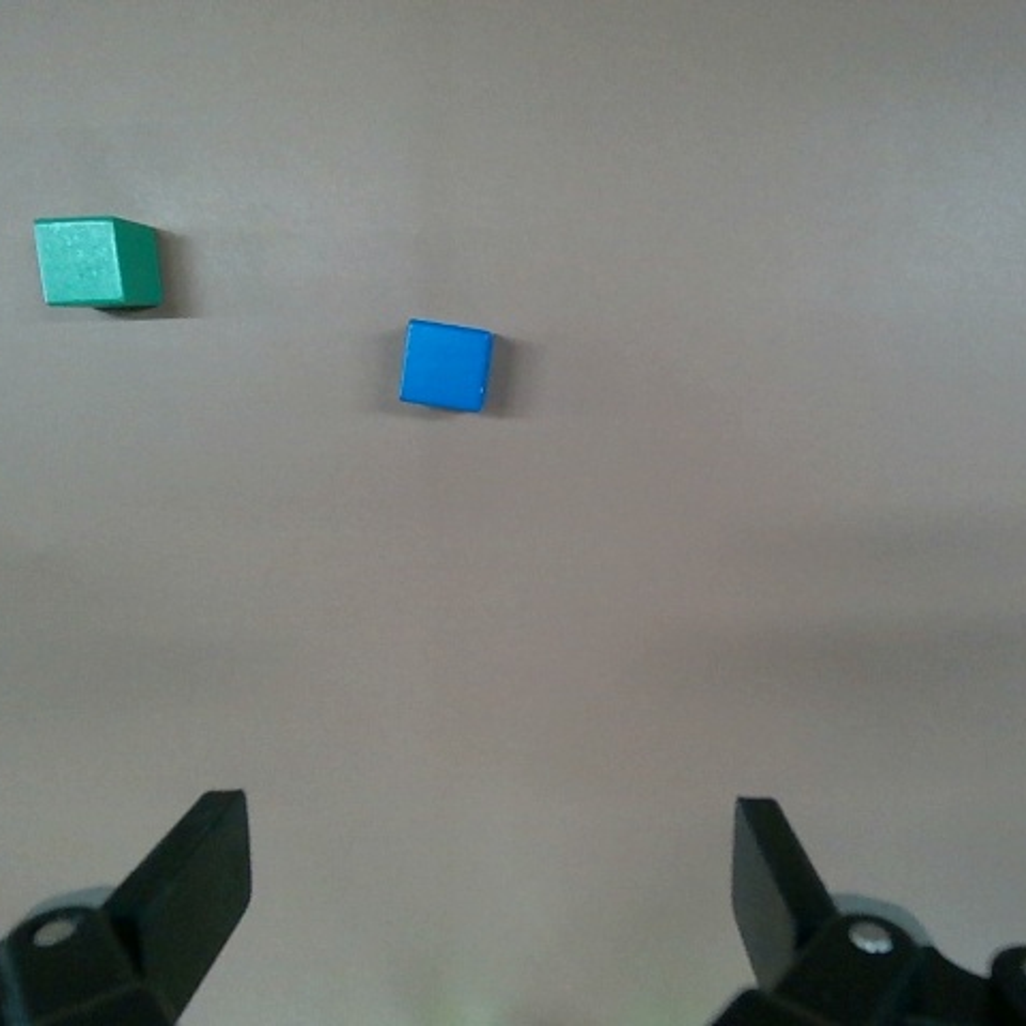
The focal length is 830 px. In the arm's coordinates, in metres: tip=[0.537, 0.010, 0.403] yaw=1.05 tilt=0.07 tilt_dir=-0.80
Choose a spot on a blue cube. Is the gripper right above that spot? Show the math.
Blue cube: pixel (447, 364)
Spot straight below the gripper: (543, 498)
Gap right in the picture ≈ -0.055 m
Gap up in the picture ≈ 0.090 m
Picture right, in the arm's axes = (cos(yaw), sin(yaw)) = (cos(1.05), sin(1.05)) = (0.498, 0.867)
Picture up, in the arm's axes = (-sin(yaw), cos(yaw)) = (-0.867, 0.498)
Move = gap right · picture right + gap up · picture up = -0.055 · (0.498, 0.867) + 0.090 · (-0.867, 0.498) = (-0.105, -0.003) m
New position = tip + move = (0.537, 0.010) + (-0.105, -0.003) = (0.432, 0.007) m
Length of the move = √((-0.105)² + (-0.003)²) = 0.105 m
Lined up (within 0.02 m)? 0.105 ≥ 0.02, so no
